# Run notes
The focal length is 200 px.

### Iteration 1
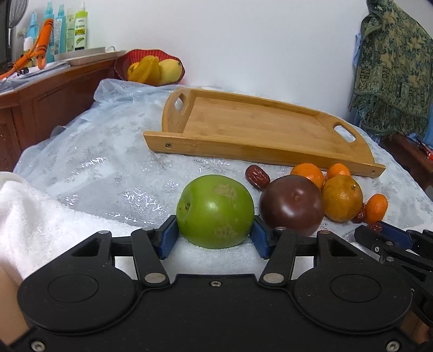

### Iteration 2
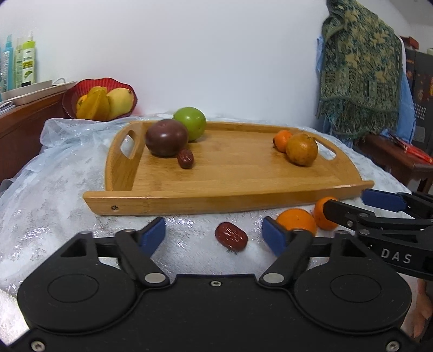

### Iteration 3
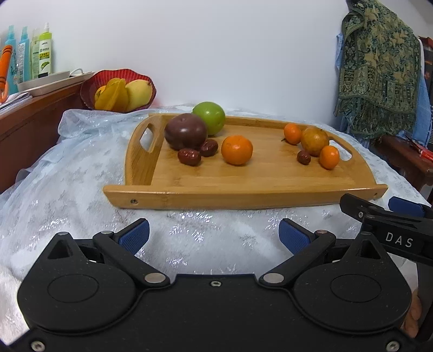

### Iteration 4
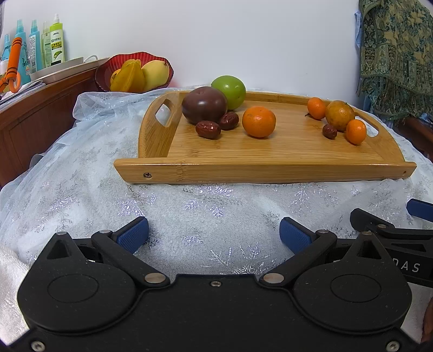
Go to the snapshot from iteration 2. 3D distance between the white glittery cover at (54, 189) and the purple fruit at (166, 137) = 17.5 centimetres
